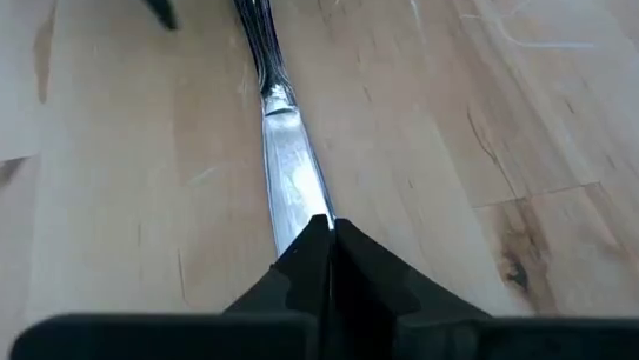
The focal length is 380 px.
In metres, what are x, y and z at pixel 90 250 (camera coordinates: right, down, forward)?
(-0.054, 0.017, 0.087)

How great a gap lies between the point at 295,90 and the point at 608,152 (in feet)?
0.30

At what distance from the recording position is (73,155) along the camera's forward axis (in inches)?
3.74

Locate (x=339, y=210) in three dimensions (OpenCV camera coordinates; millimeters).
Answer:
(5, 7, 96)

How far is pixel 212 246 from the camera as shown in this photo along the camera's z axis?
3.56 inches

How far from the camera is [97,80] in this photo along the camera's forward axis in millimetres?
104

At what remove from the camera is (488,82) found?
11.8 cm

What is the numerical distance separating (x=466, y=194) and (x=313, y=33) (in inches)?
2.55

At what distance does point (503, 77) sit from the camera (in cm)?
11.9

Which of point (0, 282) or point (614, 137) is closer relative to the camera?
point (0, 282)

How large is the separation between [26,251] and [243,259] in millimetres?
51

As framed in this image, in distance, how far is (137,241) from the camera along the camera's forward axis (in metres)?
0.09

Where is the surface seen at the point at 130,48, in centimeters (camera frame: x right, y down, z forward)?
(-5.7, -3.9, 11.0)

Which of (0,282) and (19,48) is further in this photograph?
(19,48)

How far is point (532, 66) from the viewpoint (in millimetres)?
122

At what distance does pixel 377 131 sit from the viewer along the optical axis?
10.4 cm

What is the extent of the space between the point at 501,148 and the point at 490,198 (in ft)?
0.05

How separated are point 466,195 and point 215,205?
6.5 centimetres

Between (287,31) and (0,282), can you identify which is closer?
(0,282)

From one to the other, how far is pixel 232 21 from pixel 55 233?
0.08m

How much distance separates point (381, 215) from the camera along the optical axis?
97 millimetres
